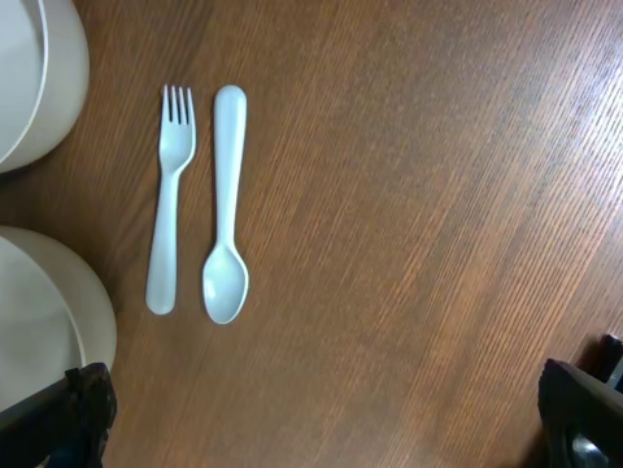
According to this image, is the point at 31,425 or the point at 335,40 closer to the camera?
the point at 31,425

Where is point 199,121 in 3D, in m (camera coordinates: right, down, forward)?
(-0.077, -0.077, 0.289)

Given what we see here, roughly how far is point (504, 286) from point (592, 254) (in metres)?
0.058

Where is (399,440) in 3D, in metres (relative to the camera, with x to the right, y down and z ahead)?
(0.064, 0.151, 0.307)

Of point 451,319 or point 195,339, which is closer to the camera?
point 451,319

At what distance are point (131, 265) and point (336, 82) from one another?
0.198 meters

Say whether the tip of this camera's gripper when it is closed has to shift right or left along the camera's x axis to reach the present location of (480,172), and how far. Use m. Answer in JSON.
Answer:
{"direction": "right", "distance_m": 0.108}

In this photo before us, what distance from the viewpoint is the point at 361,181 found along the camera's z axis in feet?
0.922

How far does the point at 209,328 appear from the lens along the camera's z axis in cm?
31.4

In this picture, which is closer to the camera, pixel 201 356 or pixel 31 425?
pixel 31 425

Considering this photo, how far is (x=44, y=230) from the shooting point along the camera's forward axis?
32.1cm

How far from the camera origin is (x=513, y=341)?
0.930ft

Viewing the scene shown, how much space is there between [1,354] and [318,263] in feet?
0.879

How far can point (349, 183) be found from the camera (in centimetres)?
28.2

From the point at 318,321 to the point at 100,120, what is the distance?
0.694 feet

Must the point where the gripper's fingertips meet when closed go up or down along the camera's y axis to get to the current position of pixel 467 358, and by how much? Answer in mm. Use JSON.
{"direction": "down", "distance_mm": 51}

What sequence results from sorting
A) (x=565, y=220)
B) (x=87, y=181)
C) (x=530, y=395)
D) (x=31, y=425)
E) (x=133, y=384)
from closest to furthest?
(x=31, y=425) → (x=565, y=220) → (x=530, y=395) → (x=87, y=181) → (x=133, y=384)

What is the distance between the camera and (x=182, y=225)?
0.303 metres

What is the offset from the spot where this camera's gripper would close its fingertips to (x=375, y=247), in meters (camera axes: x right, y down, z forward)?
(0.043, -0.025, 0.192)

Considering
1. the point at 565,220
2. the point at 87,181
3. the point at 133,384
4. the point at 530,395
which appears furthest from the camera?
the point at 133,384

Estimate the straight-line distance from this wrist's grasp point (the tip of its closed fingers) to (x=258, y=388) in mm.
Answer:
239

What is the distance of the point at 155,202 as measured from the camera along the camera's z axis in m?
0.304

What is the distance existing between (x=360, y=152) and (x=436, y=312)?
4.74 inches

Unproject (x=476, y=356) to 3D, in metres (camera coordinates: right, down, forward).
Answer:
(0.114, 0.085, 0.289)

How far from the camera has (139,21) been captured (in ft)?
0.934

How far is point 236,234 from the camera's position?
0.980ft

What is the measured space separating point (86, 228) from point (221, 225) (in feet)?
0.359
